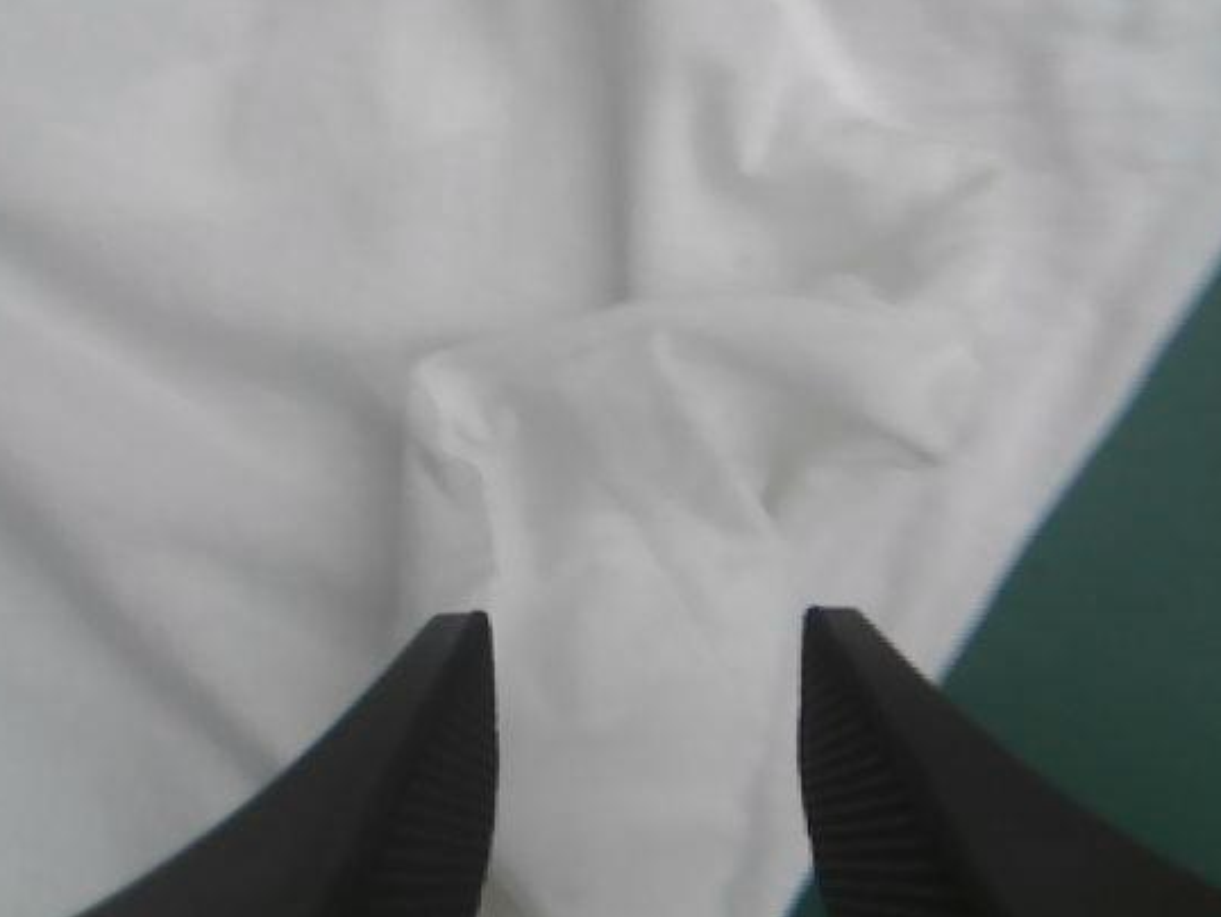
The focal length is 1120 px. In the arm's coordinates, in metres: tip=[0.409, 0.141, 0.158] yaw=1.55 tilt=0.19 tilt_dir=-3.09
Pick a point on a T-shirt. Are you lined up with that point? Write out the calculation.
T-shirt: pixel (647, 427)
Where the gripper would land: (634, 502)
Offset right in the picture ~ 0.002 m
Offset up in the picture ~ 0.014 m
Picture right, in the arm's axes = (cos(yaw), sin(yaw)) = (cos(1.55), sin(1.55)) = (0.021, 1.000)
Picture up, in the arm's axes = (-sin(yaw), cos(yaw)) = (-1.000, 0.021)
Move = offset right * picture right + offset up * picture up = 0.002 * (0.021, 1.000) + 0.014 * (-1.000, 0.021) = (-0.014, 0.002) m
New position = tip + move = (0.409, 0.141) + (-0.014, 0.002) = (0.395, 0.143) m
Distance to move = sqrt((-0.014)**2 + 0.002**2) = 0.014 m
Lined up (within 0.02 m)? 0.014 < 0.02, so yes
